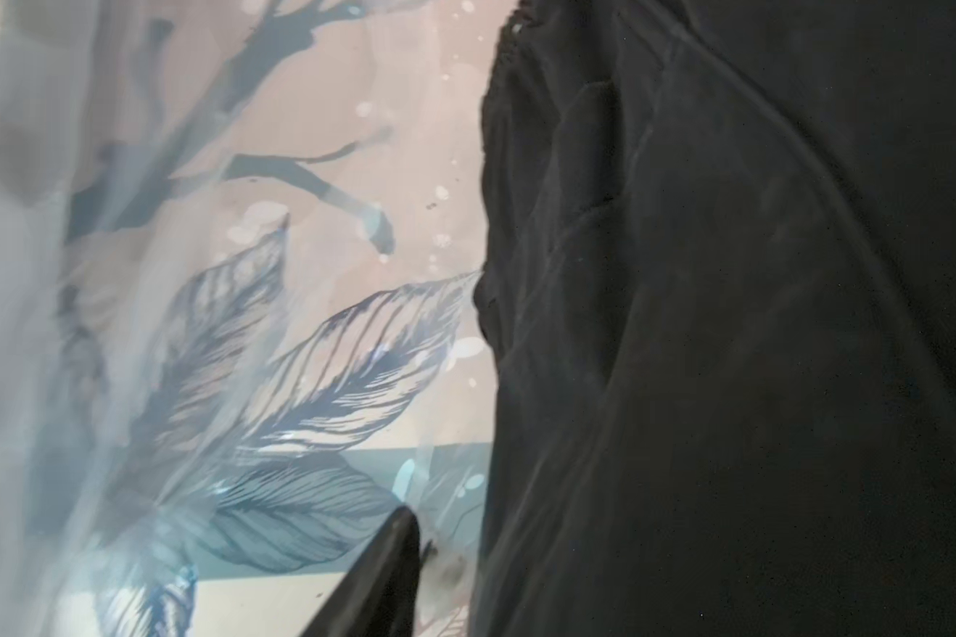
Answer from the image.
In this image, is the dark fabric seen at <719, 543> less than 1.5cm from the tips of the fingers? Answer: No.
